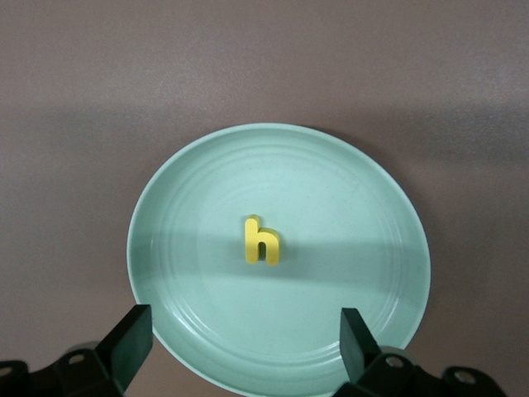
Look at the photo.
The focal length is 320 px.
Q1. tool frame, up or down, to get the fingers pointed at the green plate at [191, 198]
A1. up

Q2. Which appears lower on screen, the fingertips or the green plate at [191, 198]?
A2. the fingertips

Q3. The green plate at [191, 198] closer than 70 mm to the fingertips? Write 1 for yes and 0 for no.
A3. 0

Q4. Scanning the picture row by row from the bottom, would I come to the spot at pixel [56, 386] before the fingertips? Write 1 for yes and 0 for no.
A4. 1

